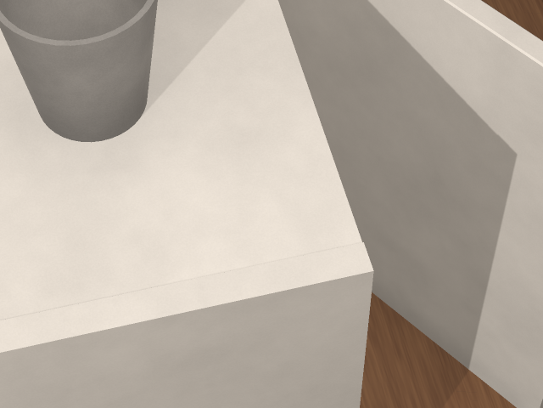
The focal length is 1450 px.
[request] Of the spot at pixel (459, 238) and the spot at pixel (310, 382), which has the smaller depth? Reply in plain English.
[reply] The spot at pixel (310, 382).
[request] Depth estimate for the spot at pixel (306, 382), please. Reply in plain English.
[reply] About 75.2cm from the camera.
[request] the depth at the spot at pixel (479, 350)? Reply in plain English.
[reply] Roughly 99.1cm.
[request] Which is closer: the spot at pixel (22, 143), the spot at pixel (445, 253)? Reply in plain English.
[reply] Closer: the spot at pixel (22, 143)
[request] How far apart, point to point, are the spot at pixel (22, 143) and the spot at pixel (306, 382)? Reply in plain English.
[reply] Around 19.0cm, point to point.
